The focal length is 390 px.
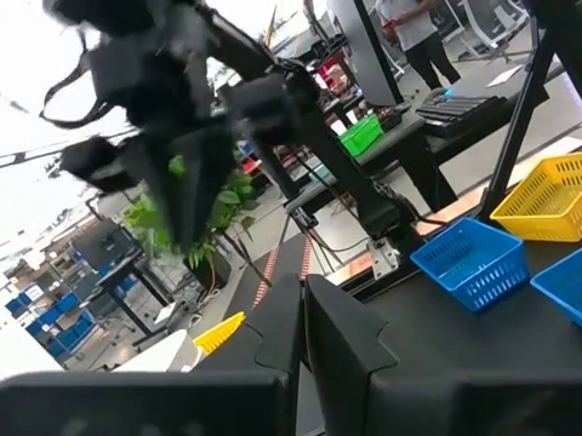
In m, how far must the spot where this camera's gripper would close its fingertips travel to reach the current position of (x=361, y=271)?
0.71

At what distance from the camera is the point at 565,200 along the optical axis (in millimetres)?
609

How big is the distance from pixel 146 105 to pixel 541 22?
1.914ft

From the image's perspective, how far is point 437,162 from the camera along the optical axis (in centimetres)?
105.1

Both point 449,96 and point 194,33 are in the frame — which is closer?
point 194,33

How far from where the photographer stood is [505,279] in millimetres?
524

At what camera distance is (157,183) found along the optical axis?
10.81 inches

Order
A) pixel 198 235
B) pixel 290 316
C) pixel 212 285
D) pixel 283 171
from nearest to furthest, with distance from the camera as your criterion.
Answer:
pixel 290 316 < pixel 198 235 < pixel 283 171 < pixel 212 285

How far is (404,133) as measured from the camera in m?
1.03

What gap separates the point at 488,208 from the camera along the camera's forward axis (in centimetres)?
65.9

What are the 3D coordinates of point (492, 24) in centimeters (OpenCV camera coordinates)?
(184.1, -177.0, 370.0)

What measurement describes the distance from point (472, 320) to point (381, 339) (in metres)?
0.53

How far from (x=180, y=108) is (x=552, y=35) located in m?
0.57

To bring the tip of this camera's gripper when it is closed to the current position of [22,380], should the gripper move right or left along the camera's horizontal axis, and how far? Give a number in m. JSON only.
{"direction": "left", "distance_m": 0.027}

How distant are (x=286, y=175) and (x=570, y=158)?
2.345ft

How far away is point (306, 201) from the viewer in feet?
3.73

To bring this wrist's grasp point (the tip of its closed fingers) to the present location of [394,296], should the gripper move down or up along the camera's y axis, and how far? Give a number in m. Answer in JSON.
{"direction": "down", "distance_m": 0.114}

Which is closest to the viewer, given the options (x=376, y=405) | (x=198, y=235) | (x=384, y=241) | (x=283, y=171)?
(x=376, y=405)

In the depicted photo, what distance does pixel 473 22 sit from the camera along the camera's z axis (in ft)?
12.14

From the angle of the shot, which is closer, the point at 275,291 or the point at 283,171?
the point at 275,291

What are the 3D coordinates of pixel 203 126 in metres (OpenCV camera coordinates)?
(-0.063, -0.065, 0.278)

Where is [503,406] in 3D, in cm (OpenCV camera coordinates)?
(1.9, 1.7, 3.7)

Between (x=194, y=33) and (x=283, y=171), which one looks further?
(x=283, y=171)

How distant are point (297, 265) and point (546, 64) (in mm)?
2629

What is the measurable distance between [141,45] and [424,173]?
94.0cm

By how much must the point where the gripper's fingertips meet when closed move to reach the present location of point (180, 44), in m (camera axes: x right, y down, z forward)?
(-0.086, -0.150, 0.179)

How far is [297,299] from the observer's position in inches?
3.42
